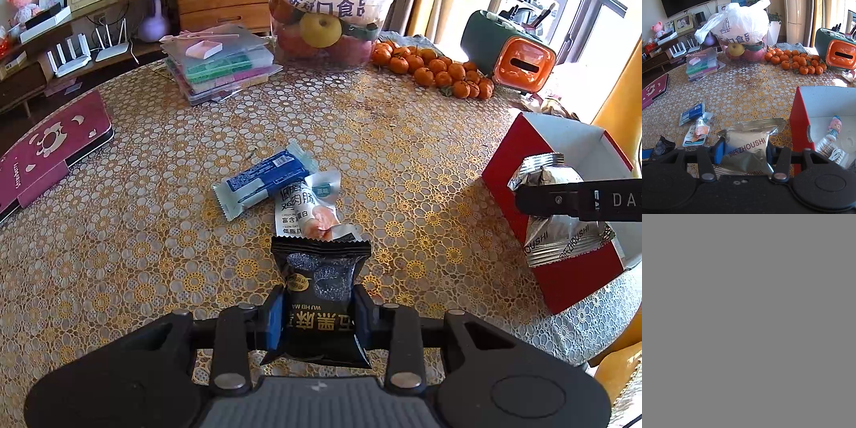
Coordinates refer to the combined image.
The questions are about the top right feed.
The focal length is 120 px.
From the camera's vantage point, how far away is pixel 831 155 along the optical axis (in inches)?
7.77

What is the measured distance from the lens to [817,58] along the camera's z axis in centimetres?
42.9

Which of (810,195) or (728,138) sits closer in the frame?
(810,195)

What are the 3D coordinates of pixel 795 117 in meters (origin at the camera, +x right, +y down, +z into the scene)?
(0.095, 0.022, 0.238)

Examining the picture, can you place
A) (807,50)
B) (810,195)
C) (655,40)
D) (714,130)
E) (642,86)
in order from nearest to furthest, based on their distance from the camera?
(810,195), (714,130), (807,50), (655,40), (642,86)

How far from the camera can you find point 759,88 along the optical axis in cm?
38.6

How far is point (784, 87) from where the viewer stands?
376mm

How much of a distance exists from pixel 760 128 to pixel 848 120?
1.012 ft

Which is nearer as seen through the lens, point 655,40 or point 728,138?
point 728,138

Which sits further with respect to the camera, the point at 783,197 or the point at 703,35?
the point at 703,35

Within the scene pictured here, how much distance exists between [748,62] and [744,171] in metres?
0.46

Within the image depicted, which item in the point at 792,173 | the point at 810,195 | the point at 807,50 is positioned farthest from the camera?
the point at 807,50

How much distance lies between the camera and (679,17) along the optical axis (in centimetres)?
128.6

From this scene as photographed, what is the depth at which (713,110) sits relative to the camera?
13.79 inches

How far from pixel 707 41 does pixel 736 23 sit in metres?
1.37

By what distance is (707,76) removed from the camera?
47.1 centimetres

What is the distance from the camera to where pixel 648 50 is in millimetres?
1336

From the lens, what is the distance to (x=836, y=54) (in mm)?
360

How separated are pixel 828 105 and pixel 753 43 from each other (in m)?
0.32

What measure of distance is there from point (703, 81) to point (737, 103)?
195mm

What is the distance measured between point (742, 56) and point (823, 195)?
0.49 meters

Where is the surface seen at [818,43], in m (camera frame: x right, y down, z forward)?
(0.300, -0.277, 0.418)

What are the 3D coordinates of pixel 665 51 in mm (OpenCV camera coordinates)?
(-1230, -844, 1376)
